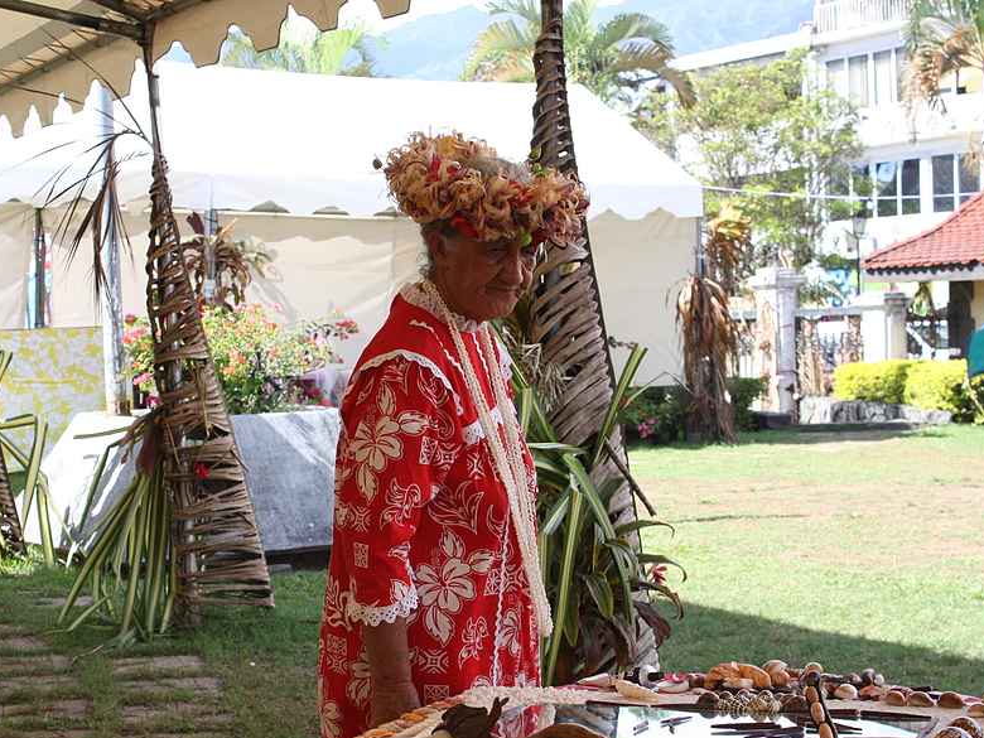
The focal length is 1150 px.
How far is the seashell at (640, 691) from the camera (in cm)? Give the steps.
Edge pixels: (613, 684), (660, 700)
Actual size ≈ 8.6 cm
Size in pixels = √((660 − 613)² + (700 − 684)²) = 50 px
Distance = focal length × actual size ÷ size in pixels = 1150 × 8.6 ÷ 50 = 197.8 cm
